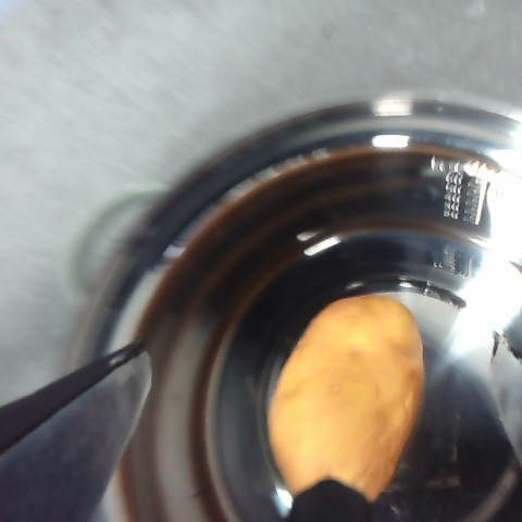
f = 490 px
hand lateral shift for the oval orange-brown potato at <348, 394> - 11 millimetres right.
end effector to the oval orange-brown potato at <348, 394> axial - 46 millimetres.
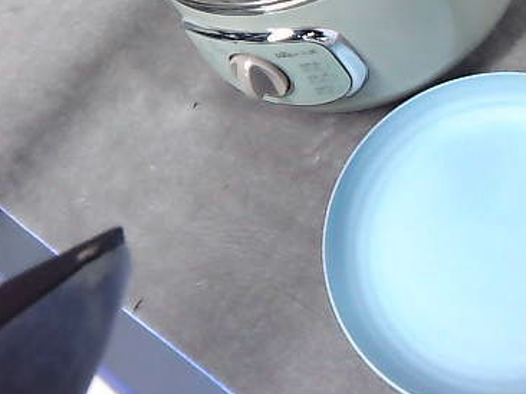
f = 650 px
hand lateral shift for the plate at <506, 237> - 87 millimetres right.
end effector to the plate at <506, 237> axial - 211 millimetres.
